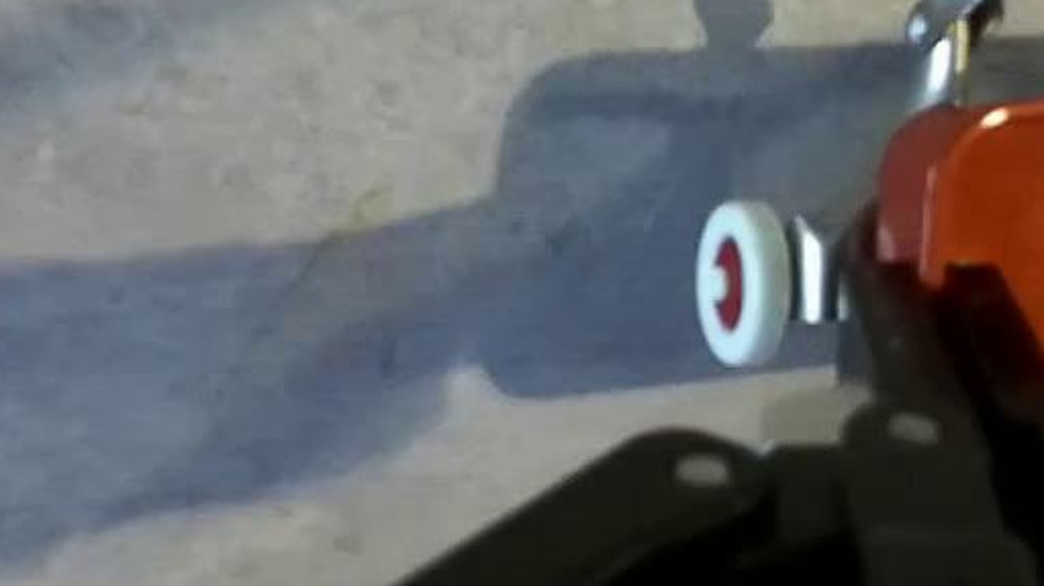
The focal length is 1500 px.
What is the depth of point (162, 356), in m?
0.199
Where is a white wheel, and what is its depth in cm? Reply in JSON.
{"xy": [748, 272], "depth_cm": 19.0}
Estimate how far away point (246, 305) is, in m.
0.200
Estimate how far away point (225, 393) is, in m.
0.204
